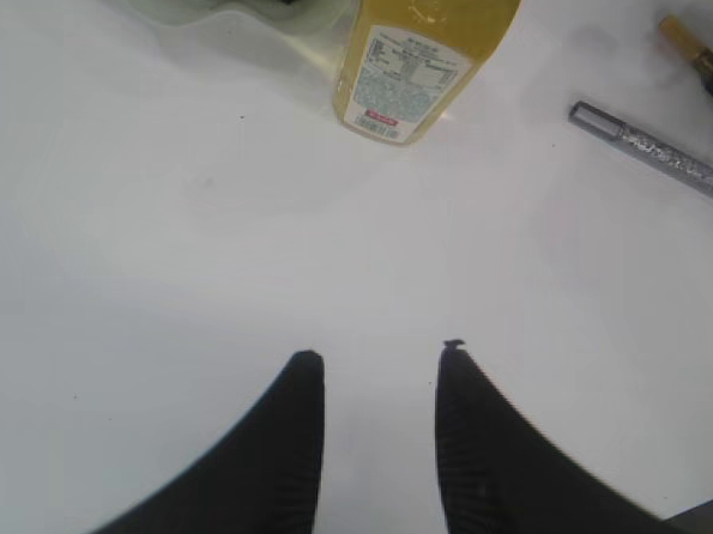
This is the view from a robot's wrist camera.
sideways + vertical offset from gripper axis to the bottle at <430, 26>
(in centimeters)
right 2; up 7

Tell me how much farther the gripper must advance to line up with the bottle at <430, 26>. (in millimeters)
134

